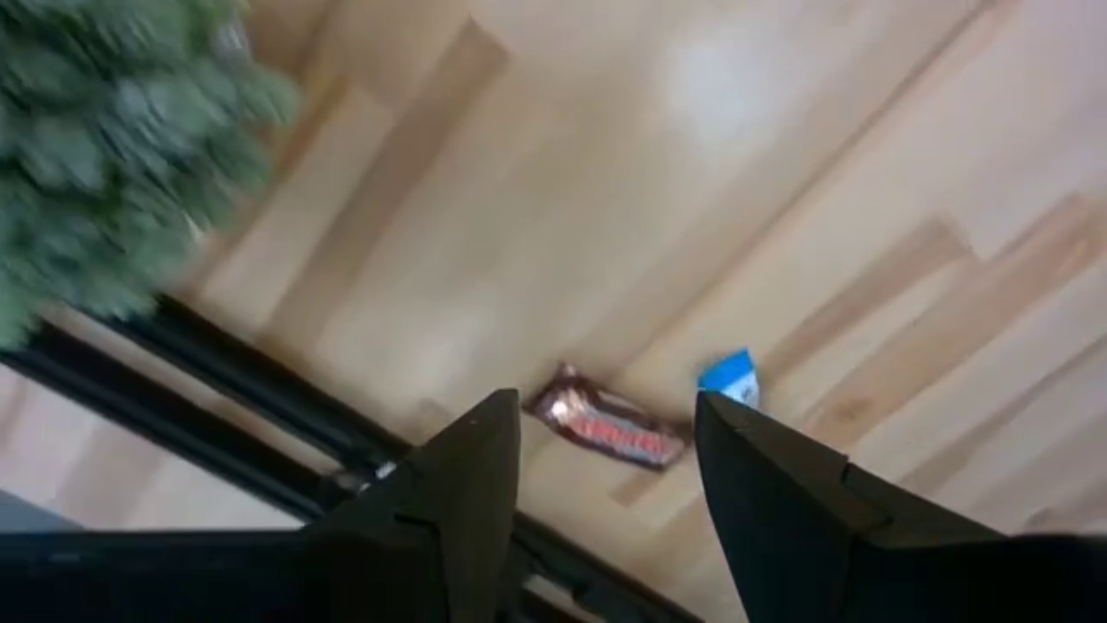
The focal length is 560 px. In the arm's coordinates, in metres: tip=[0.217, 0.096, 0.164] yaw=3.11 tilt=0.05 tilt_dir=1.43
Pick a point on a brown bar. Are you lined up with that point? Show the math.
Brown bar: pixel (604, 424)
Spot straight below the gripper: (582, 216)
Gap right in the image ~ 0.012 m
Gap up in the image ~ -0.107 m
Image right, in the arm's axes = (cos(yaw), sin(yaw)) = (cos(3.11), sin(3.11)) = (-1.000, 0.032)
Image up, in the arm's axes = (-sin(yaw), cos(yaw)) = (-0.032, -1.000)
Move = gap right * image right + gap up * image up = 0.012 * (-1.000, 0.032) + (-0.107) * (-0.032, -1.000) = (-0.009, 0.107) m
Goal = tip + move = (0.217, 0.096) + (-0.009, 0.107) = (0.208, 0.203) m
Distance to move = sqrt((-0.009)**2 + 0.107**2) = 0.107 m
Lined up (within 0.02 m)? 0.107 >= 0.02, so no
